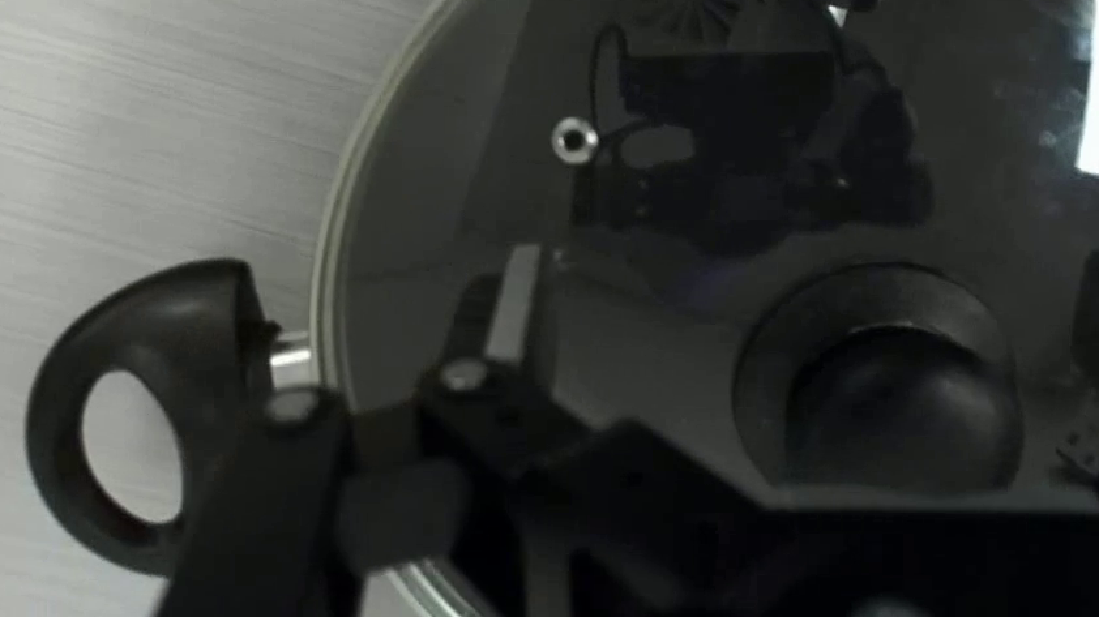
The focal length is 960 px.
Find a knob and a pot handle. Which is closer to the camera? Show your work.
Knob: pixel (906, 416), depth ≈ 17.2 cm
Pot handle: pixel (187, 402), depth ≈ 22.4 cm
Comparison: 17.2 < 22.4
Closer: knob
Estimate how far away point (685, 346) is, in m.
0.212
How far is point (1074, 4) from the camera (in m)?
0.211
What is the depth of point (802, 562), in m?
0.080
